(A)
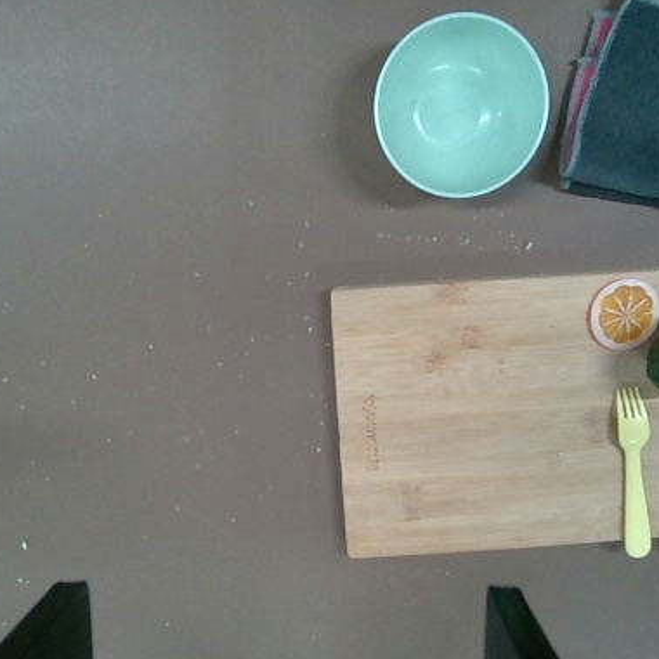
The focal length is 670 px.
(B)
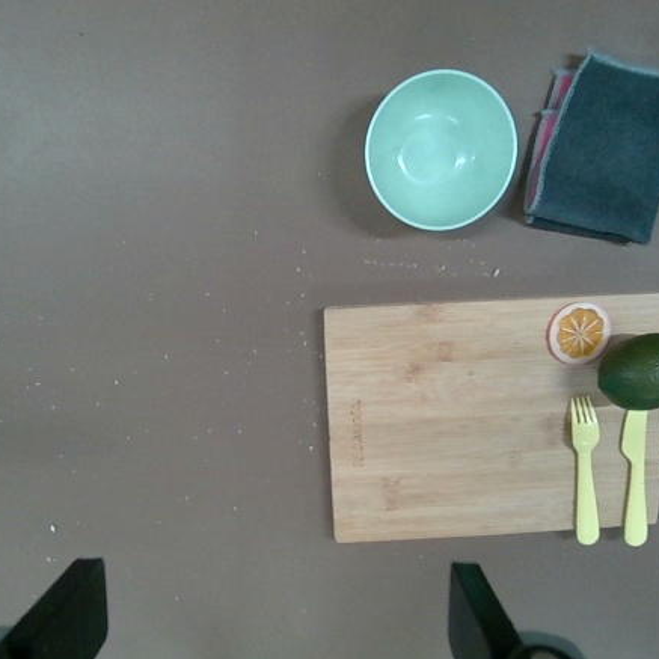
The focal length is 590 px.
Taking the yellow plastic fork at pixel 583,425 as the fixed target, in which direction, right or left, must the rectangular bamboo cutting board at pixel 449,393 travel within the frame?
right

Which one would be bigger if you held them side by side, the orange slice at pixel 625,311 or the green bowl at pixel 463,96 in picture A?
the green bowl

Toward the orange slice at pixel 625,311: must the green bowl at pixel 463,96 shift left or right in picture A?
right

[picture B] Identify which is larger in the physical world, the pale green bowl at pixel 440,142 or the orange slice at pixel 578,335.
the pale green bowl

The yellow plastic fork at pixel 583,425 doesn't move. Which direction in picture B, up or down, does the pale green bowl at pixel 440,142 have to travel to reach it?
down

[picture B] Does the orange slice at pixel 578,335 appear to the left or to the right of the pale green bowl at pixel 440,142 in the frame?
right

